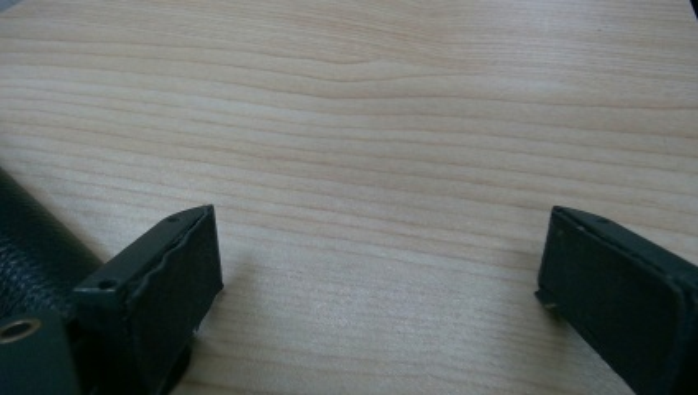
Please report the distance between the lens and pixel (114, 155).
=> 4.8 in.
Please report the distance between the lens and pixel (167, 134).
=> 5.0 in.
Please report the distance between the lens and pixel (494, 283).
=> 3.8 in.
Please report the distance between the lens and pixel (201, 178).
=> 4.6 in.
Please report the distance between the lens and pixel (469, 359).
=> 3.5 in.
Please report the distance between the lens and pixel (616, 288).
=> 2.5 in.
